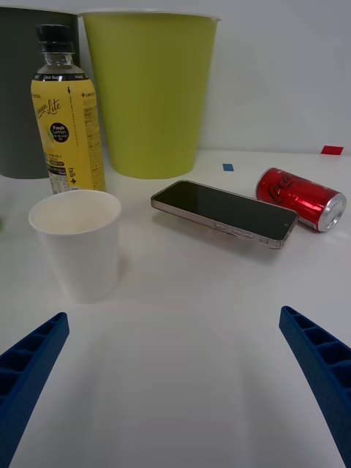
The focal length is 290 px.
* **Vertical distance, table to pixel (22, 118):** 10 centimetres
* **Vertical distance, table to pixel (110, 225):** 8 centimetres
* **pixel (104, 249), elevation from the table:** 6 centimetres
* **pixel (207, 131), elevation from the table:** 4 centimetres
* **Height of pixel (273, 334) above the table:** 0 centimetres
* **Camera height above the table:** 20 centimetres
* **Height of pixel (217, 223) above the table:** 4 centimetres
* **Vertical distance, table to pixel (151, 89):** 14 centimetres
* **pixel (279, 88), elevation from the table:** 13 centimetres
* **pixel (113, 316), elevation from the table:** 0 centimetres
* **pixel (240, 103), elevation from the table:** 10 centimetres
